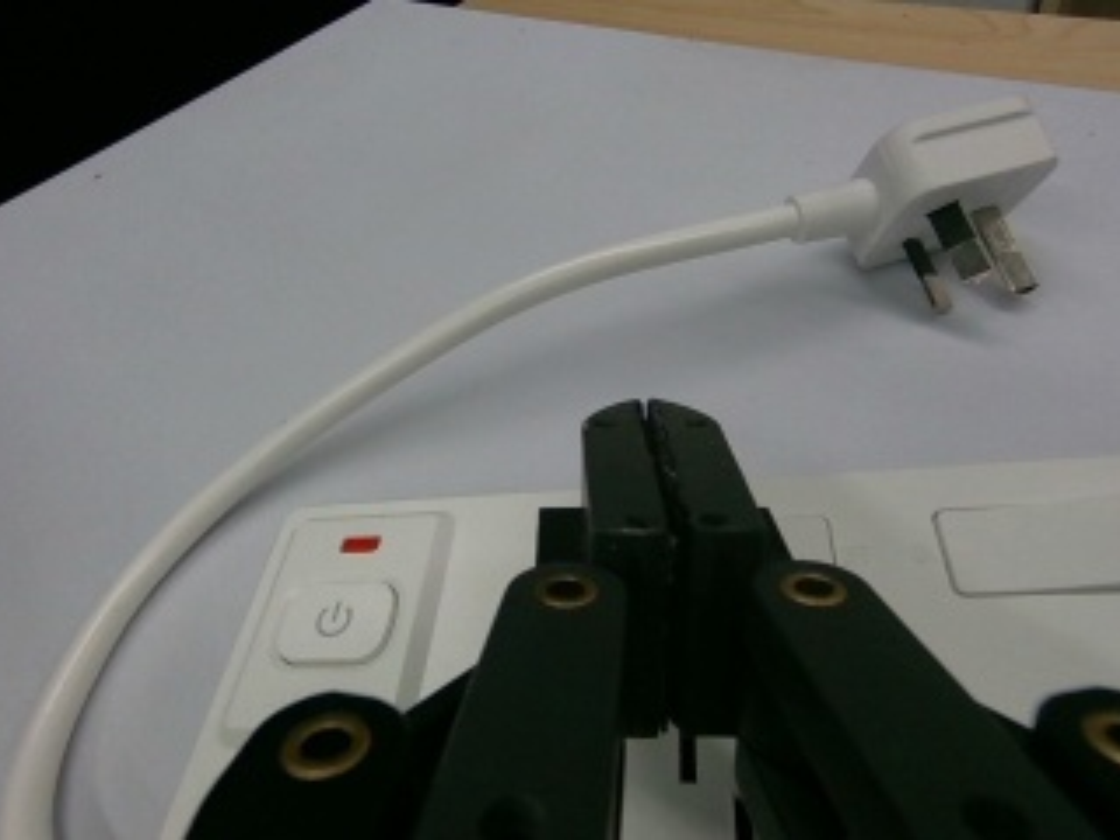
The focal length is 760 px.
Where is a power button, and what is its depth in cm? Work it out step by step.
Pixel: (341, 614)
Endpoints: (336, 586), (336, 663)
Size in the image = 663 − 586 = 77 px
Real size ≈ 1.2 cm
Distance from the camera = focal length × real size ÷ size in the image = 760 × 1.2 ÷ 77 = 11.8 cm
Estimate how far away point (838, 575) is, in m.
0.07
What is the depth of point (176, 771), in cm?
13.0
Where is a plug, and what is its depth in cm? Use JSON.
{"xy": [964, 159], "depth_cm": 15.0}
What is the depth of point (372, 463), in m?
0.17
